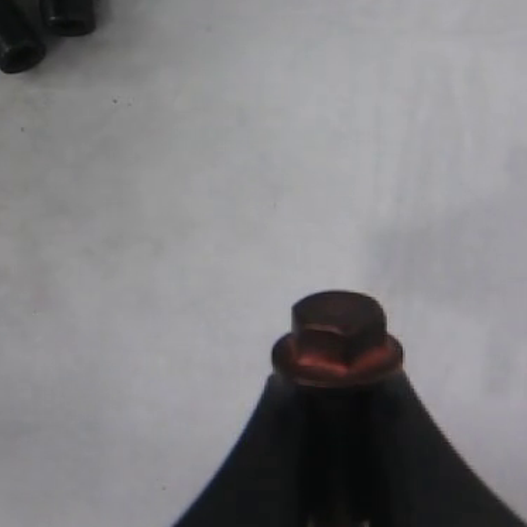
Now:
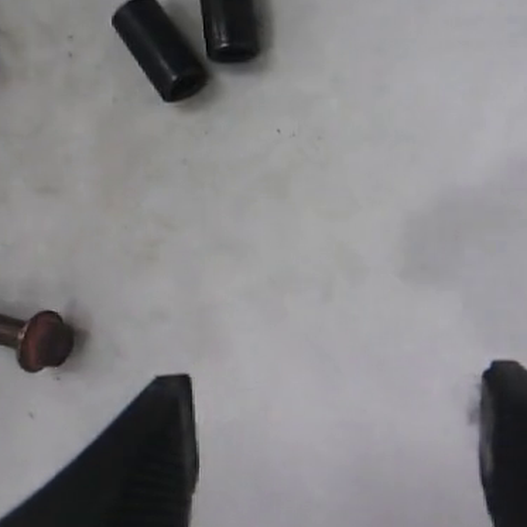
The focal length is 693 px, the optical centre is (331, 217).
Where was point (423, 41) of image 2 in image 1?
[247, 18]
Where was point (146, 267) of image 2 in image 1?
out of view
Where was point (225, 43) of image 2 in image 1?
[55, 14]
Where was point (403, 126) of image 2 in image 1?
[229, 96]
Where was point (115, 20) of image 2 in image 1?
out of view
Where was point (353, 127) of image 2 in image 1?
[184, 97]
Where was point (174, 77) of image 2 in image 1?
[8, 47]
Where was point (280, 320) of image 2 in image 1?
[115, 277]
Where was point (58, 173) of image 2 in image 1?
out of view
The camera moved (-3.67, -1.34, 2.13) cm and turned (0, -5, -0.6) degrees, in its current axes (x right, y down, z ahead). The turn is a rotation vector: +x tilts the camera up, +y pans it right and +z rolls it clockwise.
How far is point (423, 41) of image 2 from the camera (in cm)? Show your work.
In image 1: (247, 18)
Lens distortion: small
Corrected for the turn = (247, 18) rotated by (0, 5, 0.6) degrees = (310, 19)
Parallax in x = 310 - 423 = -113 px
Pixels from centre = 310 - 331 = -21 px
Depth = (focal length * move right - pixels from centre * move ahead) / parallax = (693 * (-3.67) - (-21) * 2.13) / (-113) = (-2543.31 - (-44.73)) / (-113) = -2498.58 / (-113) = 22.1 cm
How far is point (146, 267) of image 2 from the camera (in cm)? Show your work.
In image 1: out of view, so can't triangulate
Estimated depth: about 23.5 cm
